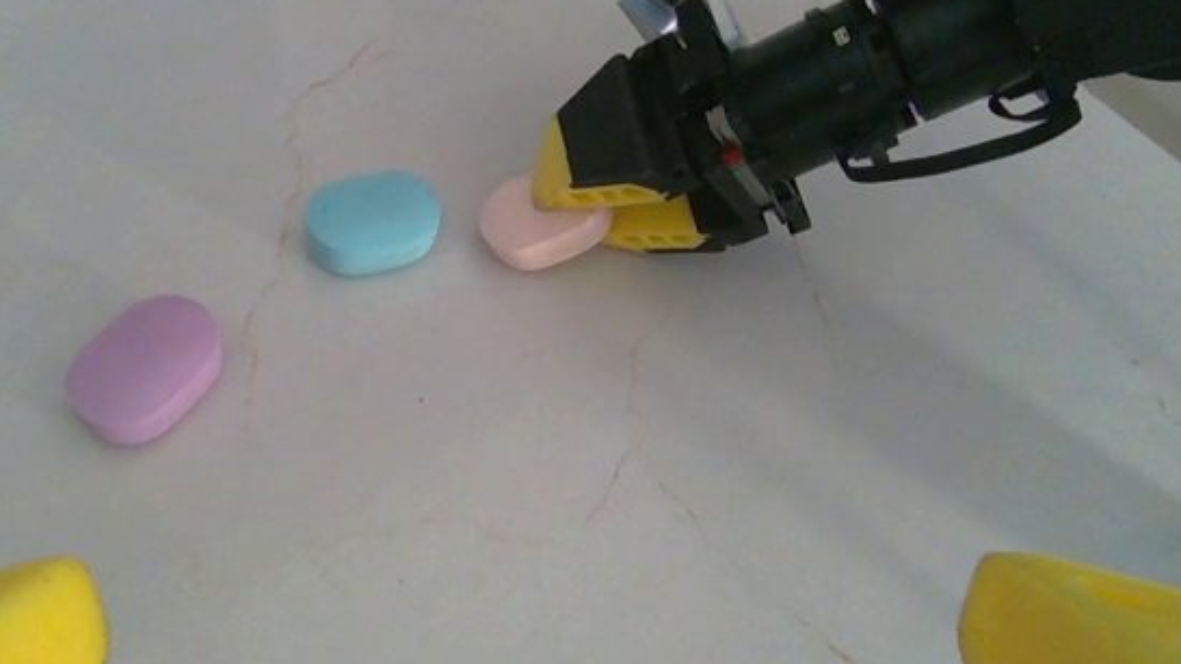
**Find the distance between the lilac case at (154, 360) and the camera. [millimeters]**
about 311 mm

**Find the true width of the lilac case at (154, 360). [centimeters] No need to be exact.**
about 6 cm

